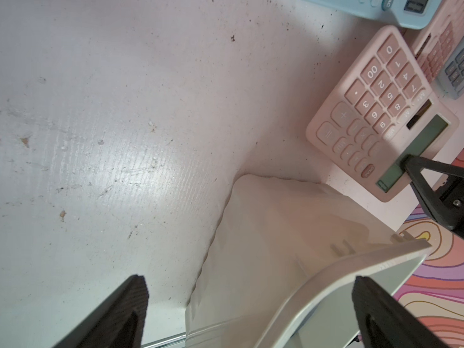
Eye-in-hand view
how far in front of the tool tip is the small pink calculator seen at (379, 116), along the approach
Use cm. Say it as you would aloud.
Sixteen centimetres
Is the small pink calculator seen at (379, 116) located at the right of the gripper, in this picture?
Yes
